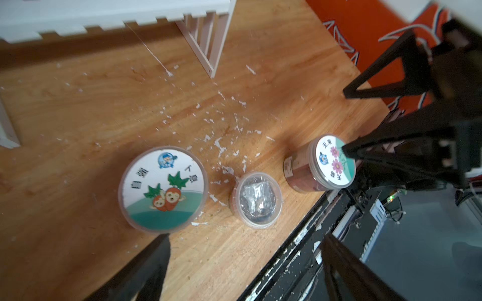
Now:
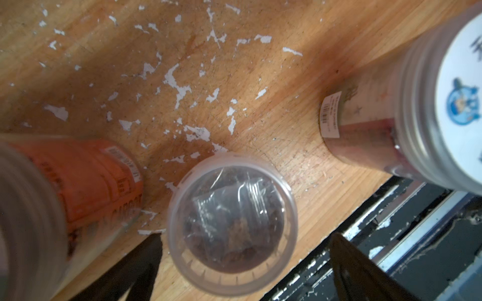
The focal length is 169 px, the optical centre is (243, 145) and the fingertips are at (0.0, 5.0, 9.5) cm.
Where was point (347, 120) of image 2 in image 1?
[295, 167]
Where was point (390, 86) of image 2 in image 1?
[306, 154]
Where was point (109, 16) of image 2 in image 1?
[193, 114]
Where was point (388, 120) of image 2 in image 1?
[307, 164]
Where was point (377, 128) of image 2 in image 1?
[305, 168]
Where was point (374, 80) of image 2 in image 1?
[302, 152]
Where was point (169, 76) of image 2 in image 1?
[216, 142]
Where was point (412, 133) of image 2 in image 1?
[313, 167]
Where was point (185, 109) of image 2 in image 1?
[223, 158]
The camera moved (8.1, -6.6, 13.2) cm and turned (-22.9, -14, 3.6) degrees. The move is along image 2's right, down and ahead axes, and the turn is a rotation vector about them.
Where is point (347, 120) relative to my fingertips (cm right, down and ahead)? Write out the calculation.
Match in image 1: (295, 167)
Lens distortion: small, but non-square pixels can throw off triangulation
Depth by eye ≈ 12.2 cm
Right of the camera = (x − centre x) × depth ÷ focal length = (347 − 243) × 12.2 ÷ 169 = 7.5 cm
Down from the camera = (y − centre y) × depth ÷ focal length = (120 − 145) × 12.2 ÷ 169 = -1.8 cm
Offset = (right, down, depth) − fingertips = (7.5, -1.8, 12.2) − (0.0, 5.0, 9.5) = (7.5, -6.8, 2.7) cm
Between the fingers? no
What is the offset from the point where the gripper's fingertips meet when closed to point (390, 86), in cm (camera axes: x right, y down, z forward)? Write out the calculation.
Match in image 1: (306, 154)
Lens distortion: small
With the camera's turn undone = (306, 154) rotated by (22.9, 14, -3.6) degrees = (365, 73)
Disparity in x = 365 − 390 = -25 px
Pixels from centre = 365 − 243 = 122 px
Depth = (focal length × move right − pixels from centre × move ahead) ÷ disparity = (169 × 8.1 − 122 × 13.2) ÷ (-25) = (1368.9 − 1610.4) ÷ (-25) = -241.5 ÷ (-25) = 9.7 cm
Right of the camera ≈ 8.5 cm
Down from the camera ≈ -3.2 cm
Offset = (right, down, depth) − fingertips = (8.5, -3.2, 9.7) − (0.0, 5.0, 9.5) = (8.5, -8.2, 0.2) cm
Between the fingers? no
